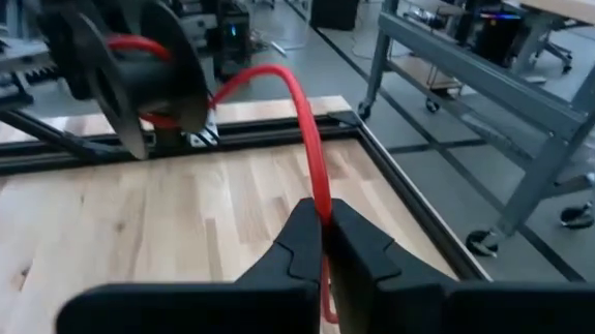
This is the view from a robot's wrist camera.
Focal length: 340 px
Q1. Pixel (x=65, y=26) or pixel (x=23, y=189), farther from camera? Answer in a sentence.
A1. Pixel (x=23, y=189) is further away.

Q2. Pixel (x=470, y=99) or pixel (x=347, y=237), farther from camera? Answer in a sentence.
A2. Pixel (x=470, y=99) is further away.

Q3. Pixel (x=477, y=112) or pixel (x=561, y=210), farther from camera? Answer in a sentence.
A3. Pixel (x=561, y=210) is further away.

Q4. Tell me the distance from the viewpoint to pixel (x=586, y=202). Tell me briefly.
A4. Depth: 1.76 m.

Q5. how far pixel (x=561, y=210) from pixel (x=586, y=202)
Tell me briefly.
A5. About 0.13 m apart.

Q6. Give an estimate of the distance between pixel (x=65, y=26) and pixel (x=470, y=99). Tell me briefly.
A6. approx 1.76 m

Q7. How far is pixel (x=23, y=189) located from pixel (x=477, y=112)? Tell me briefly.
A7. Close to 1.61 m.

